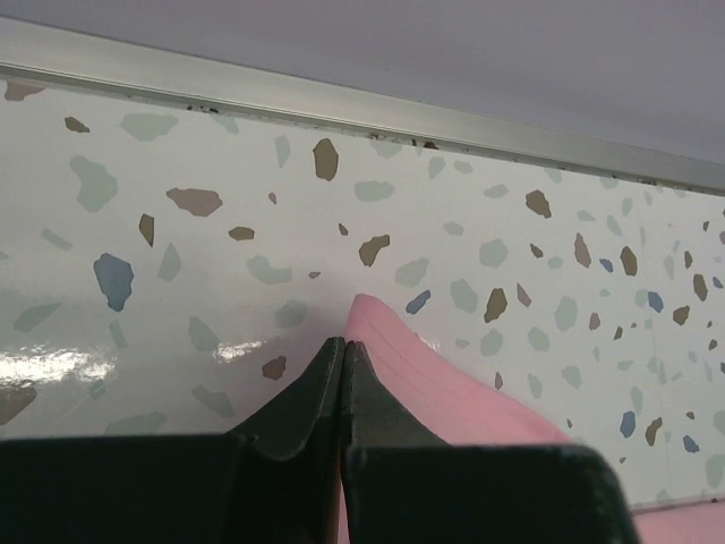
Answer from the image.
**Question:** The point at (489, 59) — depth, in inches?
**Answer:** 8.3 in.

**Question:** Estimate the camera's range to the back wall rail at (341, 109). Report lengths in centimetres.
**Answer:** 21.4 cm.

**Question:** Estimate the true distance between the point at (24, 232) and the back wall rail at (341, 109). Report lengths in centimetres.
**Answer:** 14.0 cm.

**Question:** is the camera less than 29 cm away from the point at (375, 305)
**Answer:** Yes.

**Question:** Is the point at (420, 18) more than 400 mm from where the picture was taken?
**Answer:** No.

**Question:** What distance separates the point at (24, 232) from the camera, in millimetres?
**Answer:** 156 mm.

